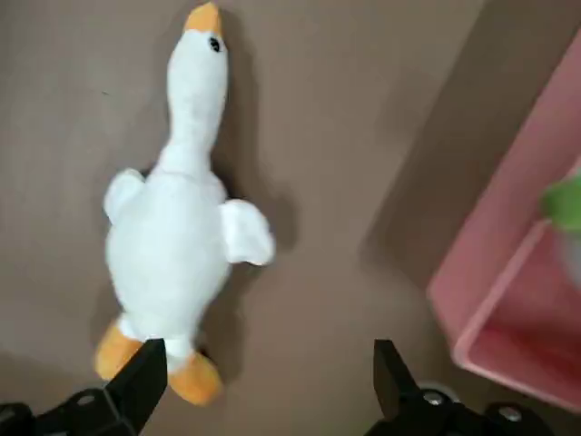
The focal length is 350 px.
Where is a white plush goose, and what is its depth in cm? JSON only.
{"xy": [172, 244], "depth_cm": 27.1}
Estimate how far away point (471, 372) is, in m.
0.386
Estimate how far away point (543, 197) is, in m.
0.230
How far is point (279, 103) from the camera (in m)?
0.322
